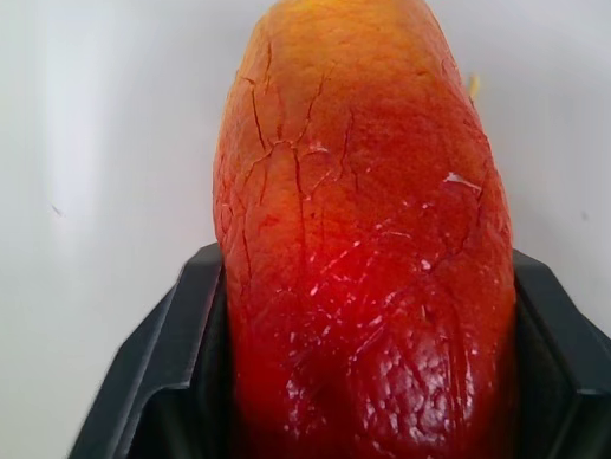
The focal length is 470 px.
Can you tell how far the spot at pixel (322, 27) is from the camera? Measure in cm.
7.9 cm
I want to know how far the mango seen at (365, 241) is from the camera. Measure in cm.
6.1 cm
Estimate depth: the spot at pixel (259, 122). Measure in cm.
7.3 cm
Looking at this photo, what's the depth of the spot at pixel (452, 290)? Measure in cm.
6.0 cm
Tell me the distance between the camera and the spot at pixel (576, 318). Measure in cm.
6.5 cm
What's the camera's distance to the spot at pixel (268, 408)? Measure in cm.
5.9 cm
